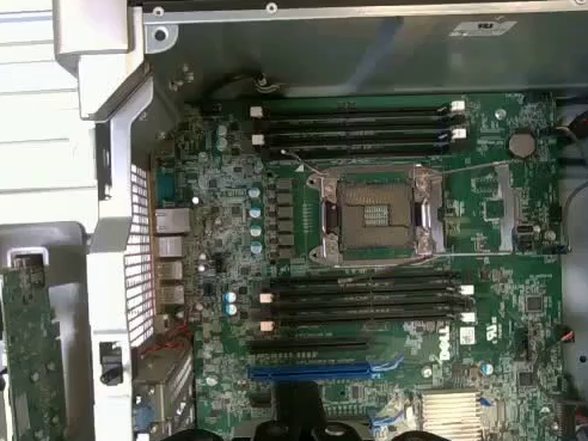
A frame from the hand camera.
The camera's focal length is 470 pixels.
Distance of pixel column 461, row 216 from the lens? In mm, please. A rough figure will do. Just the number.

367

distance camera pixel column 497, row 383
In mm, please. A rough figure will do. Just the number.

364

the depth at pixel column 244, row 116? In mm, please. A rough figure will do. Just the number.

360

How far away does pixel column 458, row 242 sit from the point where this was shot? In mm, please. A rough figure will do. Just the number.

366

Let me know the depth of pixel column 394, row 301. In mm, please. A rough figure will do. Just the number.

359

